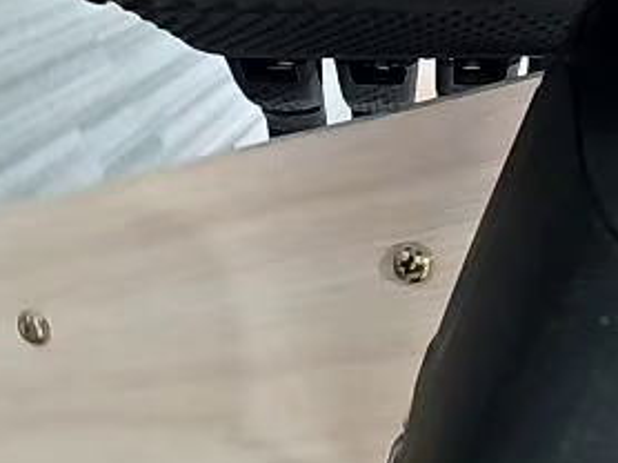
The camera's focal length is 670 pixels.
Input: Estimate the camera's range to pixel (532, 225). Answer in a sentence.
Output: Looking through the camera, pixel (532, 225) is about 0.063 metres away.
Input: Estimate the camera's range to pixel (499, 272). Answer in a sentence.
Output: Looking through the camera, pixel (499, 272) is about 0.067 metres away.
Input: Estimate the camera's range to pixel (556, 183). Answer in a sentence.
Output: Looking through the camera, pixel (556, 183) is about 0.060 metres away.
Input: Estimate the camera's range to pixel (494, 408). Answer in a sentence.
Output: Looking through the camera, pixel (494, 408) is about 0.069 metres away.
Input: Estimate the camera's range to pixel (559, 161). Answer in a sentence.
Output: Looking through the camera, pixel (559, 161) is about 0.060 metres away.
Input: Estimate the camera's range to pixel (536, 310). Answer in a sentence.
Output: Looking through the camera, pixel (536, 310) is about 0.063 metres away.
